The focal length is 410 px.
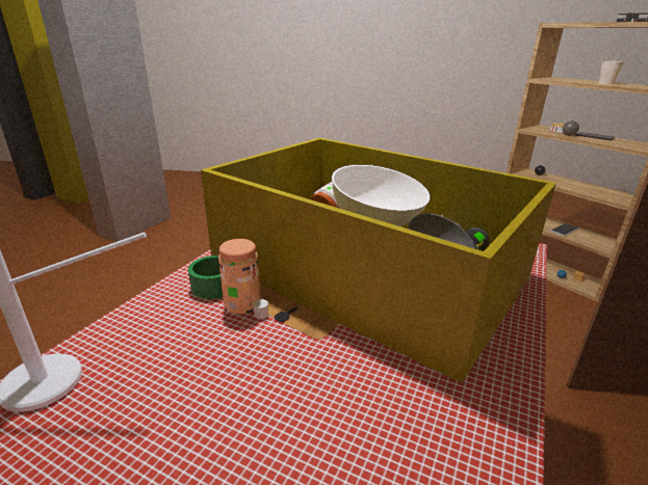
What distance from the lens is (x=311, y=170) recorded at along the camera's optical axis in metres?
1.137

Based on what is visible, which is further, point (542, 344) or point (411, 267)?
point (542, 344)

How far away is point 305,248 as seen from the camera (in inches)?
29.38

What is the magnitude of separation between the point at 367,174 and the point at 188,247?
5.647 ft

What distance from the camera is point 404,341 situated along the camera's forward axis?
677 mm

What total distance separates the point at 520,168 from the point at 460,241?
164.2 centimetres

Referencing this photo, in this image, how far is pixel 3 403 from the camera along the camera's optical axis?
57.1cm

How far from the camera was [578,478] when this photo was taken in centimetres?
114.8

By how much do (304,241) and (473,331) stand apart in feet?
1.049

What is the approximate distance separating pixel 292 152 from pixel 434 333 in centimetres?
61.3

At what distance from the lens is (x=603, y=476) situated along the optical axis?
45.48 inches

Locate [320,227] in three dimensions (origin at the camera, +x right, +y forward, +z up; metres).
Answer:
(-0.005, 0.704, 0.025)

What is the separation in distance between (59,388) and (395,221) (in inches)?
22.79

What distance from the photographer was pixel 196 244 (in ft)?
7.777

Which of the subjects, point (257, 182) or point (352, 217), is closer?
point (352, 217)

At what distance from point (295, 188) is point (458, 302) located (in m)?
0.626

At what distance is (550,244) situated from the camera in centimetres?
244.2

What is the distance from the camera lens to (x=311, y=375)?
0.644 metres

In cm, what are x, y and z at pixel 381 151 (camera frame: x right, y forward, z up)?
(14.2, 102.2, 22.7)

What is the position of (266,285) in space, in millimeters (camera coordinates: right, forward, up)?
(-119, 858, -89)

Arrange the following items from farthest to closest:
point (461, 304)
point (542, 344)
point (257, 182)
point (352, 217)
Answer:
point (257, 182)
point (542, 344)
point (352, 217)
point (461, 304)

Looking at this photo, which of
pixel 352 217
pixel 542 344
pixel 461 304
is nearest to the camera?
pixel 461 304

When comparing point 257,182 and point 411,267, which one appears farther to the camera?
point 257,182
